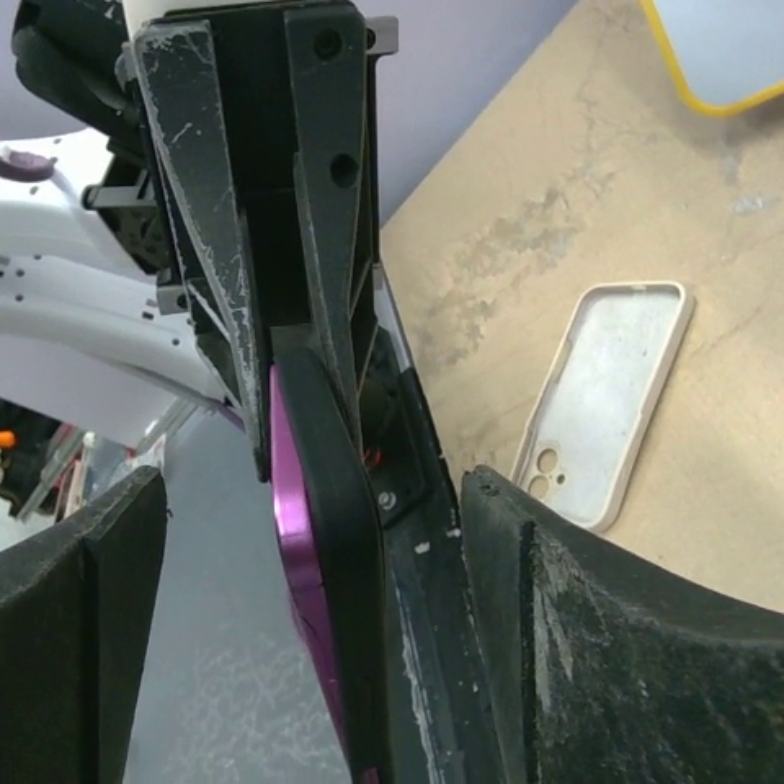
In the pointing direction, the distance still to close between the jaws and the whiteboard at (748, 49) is 30.4 cm.
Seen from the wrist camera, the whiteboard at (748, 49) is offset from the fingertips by 23.2 cm right.
